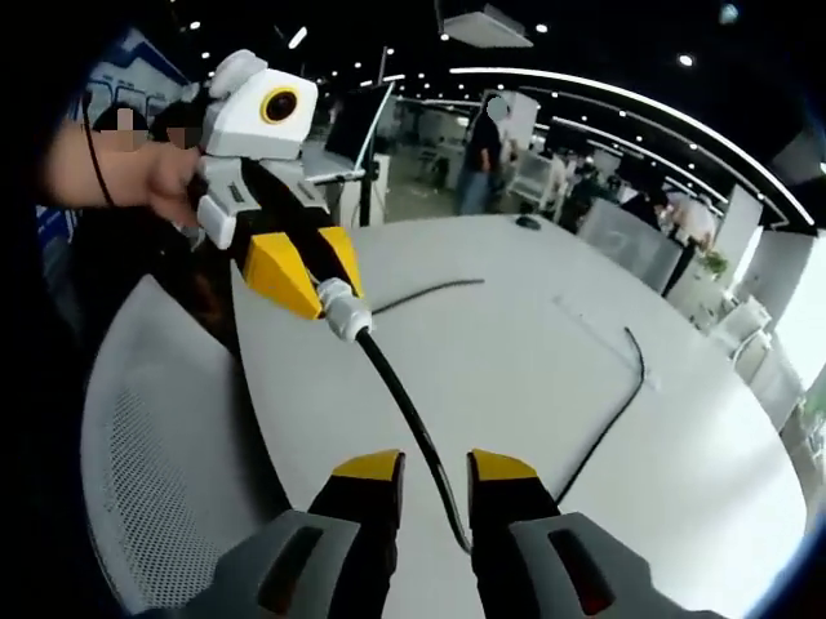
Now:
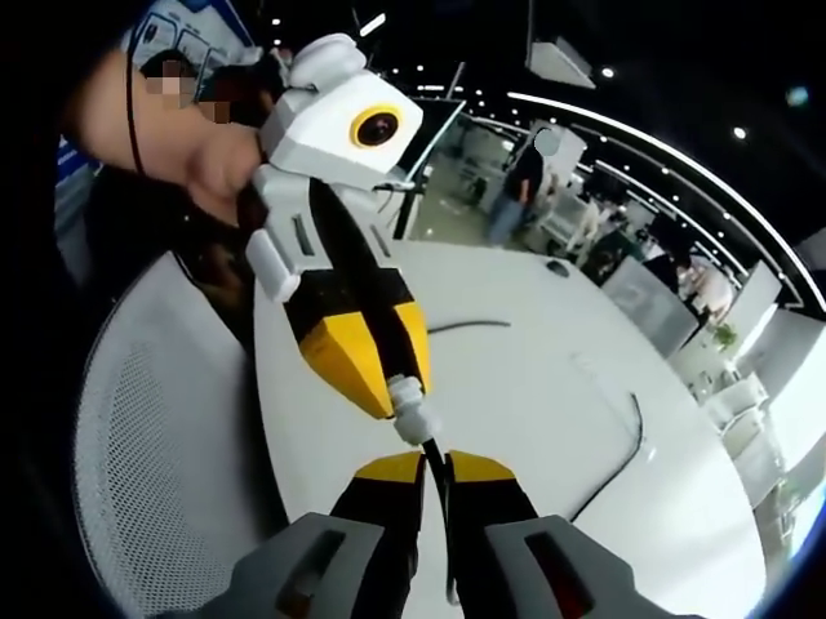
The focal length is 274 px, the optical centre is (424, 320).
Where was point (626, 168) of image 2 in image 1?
[584, 118]
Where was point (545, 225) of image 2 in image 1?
[513, 189]
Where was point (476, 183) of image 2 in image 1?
[438, 163]
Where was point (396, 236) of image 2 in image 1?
[362, 224]
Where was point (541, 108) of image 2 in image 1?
[486, 78]
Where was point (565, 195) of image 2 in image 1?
[528, 156]
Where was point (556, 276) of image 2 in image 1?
[527, 230]
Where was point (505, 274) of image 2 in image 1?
[473, 237]
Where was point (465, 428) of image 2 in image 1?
[450, 385]
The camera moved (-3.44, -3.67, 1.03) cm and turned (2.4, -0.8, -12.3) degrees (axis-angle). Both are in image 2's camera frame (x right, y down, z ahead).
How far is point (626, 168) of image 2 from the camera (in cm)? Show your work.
In image 1: (584, 118)
Lens distortion: too large to triangulate
Estimated depth ≈ 295.9 cm
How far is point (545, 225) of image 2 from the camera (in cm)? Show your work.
In image 1: (513, 189)
Lens distortion: too large to triangulate
Estimated depth ≈ 274.1 cm
